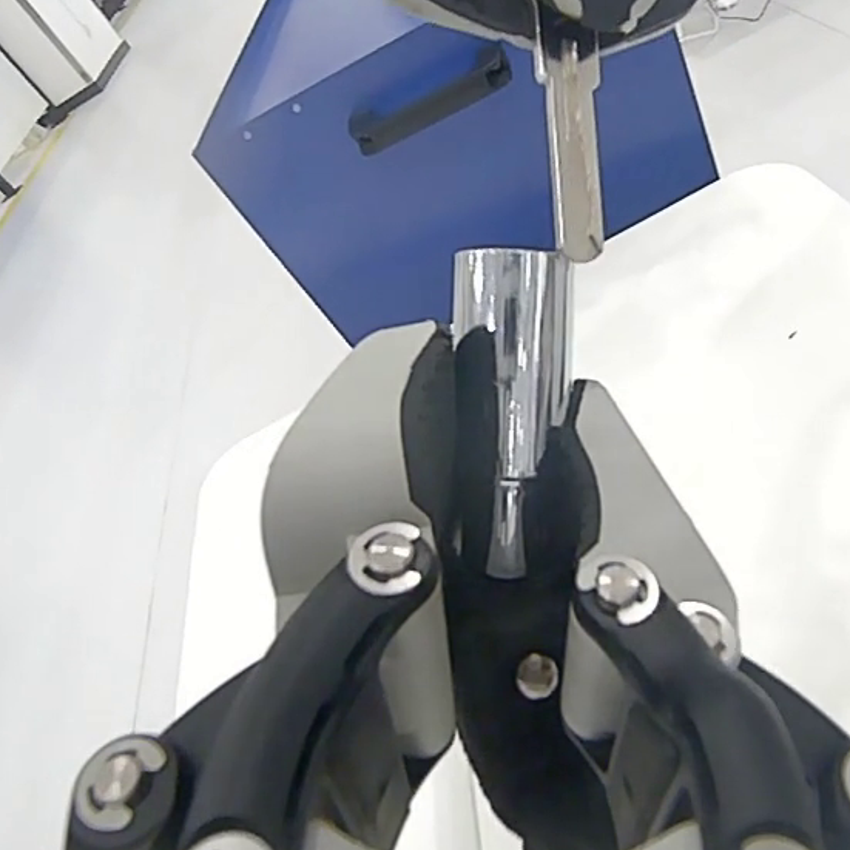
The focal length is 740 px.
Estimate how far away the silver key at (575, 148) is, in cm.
11.2
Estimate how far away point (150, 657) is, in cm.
143.9
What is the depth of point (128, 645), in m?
1.490
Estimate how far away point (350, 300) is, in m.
0.723
